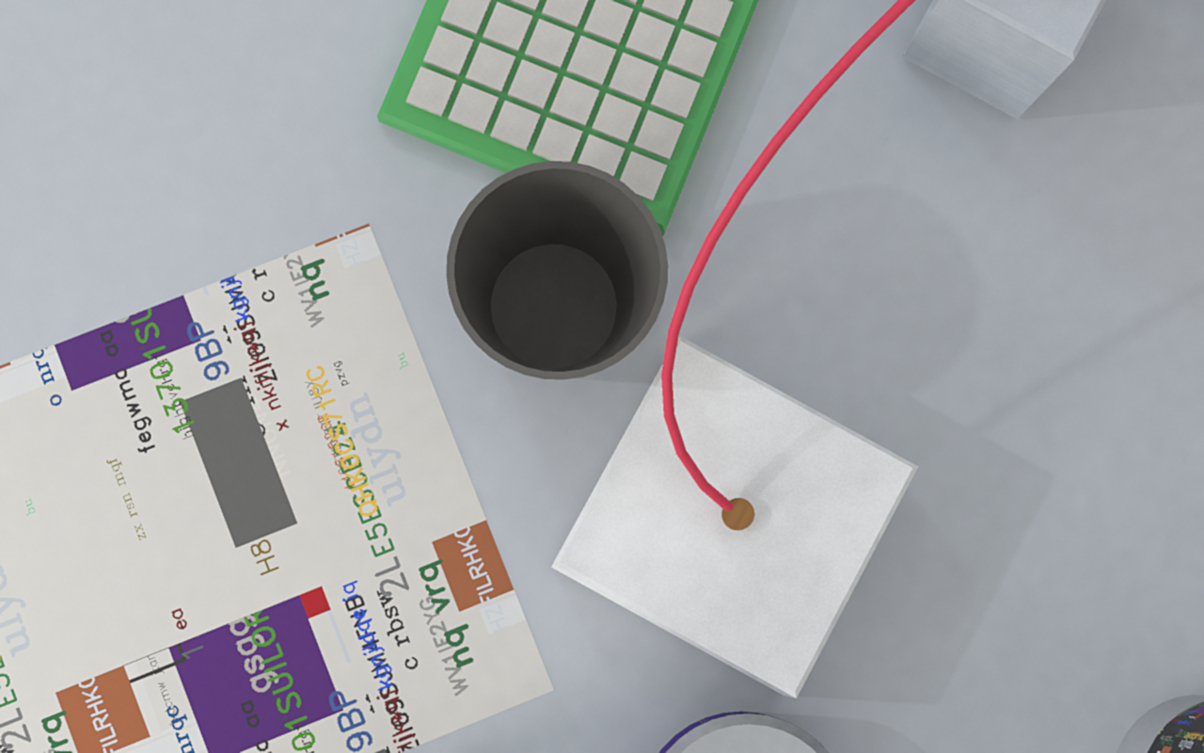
Estimate the real-world distance between the cup at (557, 270) and pixel (259, 716). (Unit: centimetres) Just the number.

22.1

Compute the norm of the vector from pixel (461, 609) to pixel (456, 481). (Unit: centimetres) Just the number.

5.3

The cup at (557, 270) is how far from the camera? (Unit: centimetres) Just the number.

86.9

I need the actual distance from pixel (587, 5) to pixel (446, 247), not the on-screen one. (Unit: centimetres) Just the number.

11.8

What's the distance to pixel (863, 410) from the camera position? (Unit: centimetres) Just the number.

87.0

I want to know how far pixel (679, 518) is from the camera. (Unit: centimetres) Just the number.

81.7

